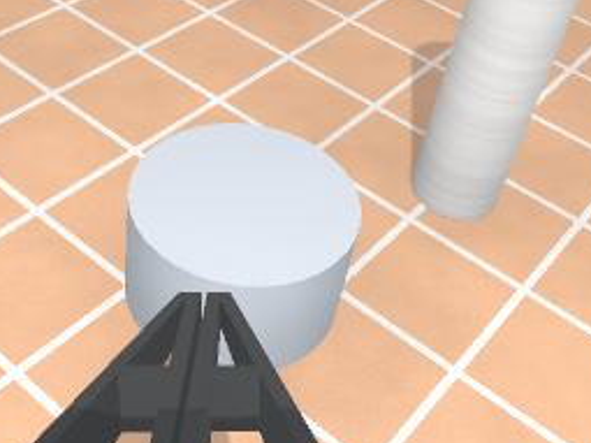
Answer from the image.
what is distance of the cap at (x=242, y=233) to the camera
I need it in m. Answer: It's 0.202 m away.
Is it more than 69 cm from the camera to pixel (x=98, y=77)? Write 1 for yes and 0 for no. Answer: 0
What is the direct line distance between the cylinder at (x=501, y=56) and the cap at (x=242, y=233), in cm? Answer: Just about 8.0 cm.
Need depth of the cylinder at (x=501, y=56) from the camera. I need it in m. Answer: 0.223 m.
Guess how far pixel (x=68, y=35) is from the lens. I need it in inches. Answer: 11.8 in, roughly.
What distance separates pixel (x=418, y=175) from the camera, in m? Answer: About 0.264 m from the camera.
